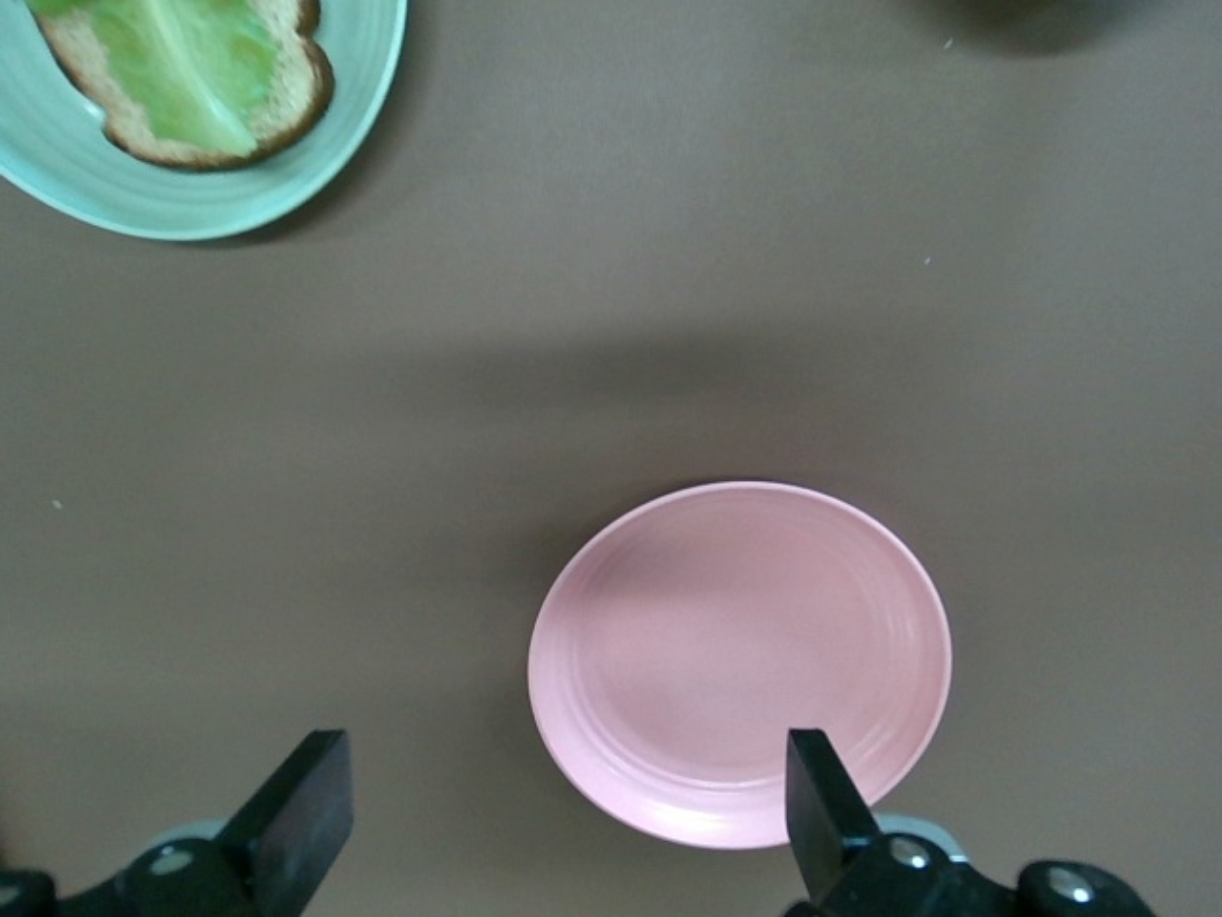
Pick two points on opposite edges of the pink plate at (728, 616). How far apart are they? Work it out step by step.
Real size ≈ 19.8 cm
Edges: (549, 746), (928, 580)
Size in pixels = √((928 - 549)² + (746 - 580)²) = 414 px
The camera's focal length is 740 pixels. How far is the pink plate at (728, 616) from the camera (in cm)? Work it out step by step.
Depth = focal length · real size / size in pixels = 740 · 19.8 / 414 = 35.4 cm
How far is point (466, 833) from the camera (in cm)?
40.9
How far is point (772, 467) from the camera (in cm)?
34.2
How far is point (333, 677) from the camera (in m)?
0.380
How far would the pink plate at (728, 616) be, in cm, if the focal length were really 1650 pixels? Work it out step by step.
Depth = focal length · real size / size in pixels = 1650 · 19.8 / 414 = 78.9 cm
